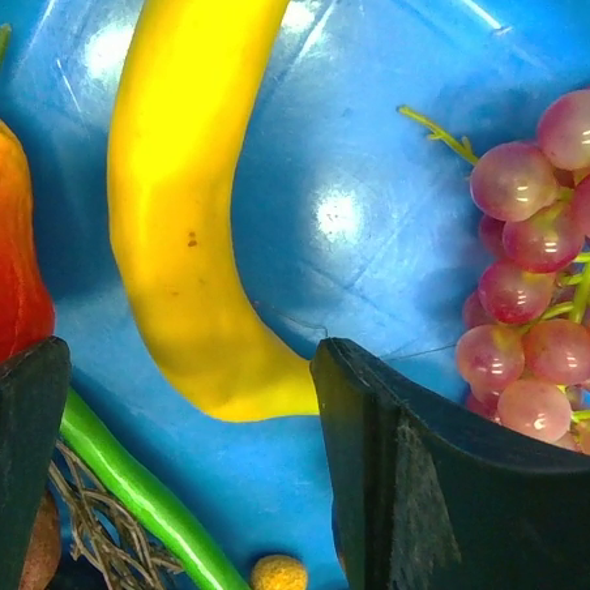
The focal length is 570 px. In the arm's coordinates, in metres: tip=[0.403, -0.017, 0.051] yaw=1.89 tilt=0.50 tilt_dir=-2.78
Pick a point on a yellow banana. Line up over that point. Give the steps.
Yellow banana: at (216, 3)
Spot straight below the gripper: (191, 347)
Offset right in the picture ≈ 0.007 m
Offset up in the picture ≈ 0.081 m
Picture right, in the arm's axes = (cos(yaw), sin(yaw)) = (cos(1.89), sin(1.89)) = (-0.314, 0.949)
Picture up, in the arm's axes = (-sin(yaw), cos(yaw)) = (-0.949, -0.314)
Move = offset right × picture right + offset up × picture up = 0.007 × (-0.314, 0.949) + 0.081 × (-0.949, -0.314) = (-0.079, -0.019) m
New position = tip + move = (0.403, -0.017) + (-0.079, -0.019) = (0.324, -0.036) m
Length of the move = √((-0.079)² + (-0.019)²) = 0.081 m
Already lined up (within 0.02 m)? 0.081 ≥ 0.02, so no
